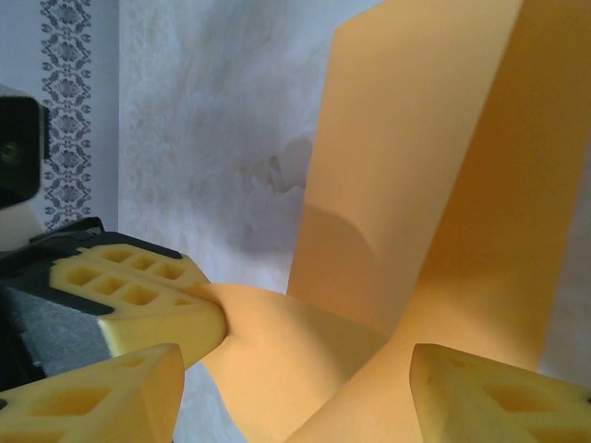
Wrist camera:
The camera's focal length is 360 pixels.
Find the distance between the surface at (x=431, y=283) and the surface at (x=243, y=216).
That's roughly 13.8 cm.
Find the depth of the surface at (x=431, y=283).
About 11.7 cm from the camera.
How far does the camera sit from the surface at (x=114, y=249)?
15.1 cm from the camera.
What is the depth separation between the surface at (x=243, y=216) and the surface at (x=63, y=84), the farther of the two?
It's 38.1 cm farther away.
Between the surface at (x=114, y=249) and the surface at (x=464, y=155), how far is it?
It comes to 13.6 cm.
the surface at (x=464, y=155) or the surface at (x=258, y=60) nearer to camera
The surface at (x=464, y=155).
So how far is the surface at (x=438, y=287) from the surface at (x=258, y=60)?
It comes to 16.4 cm.
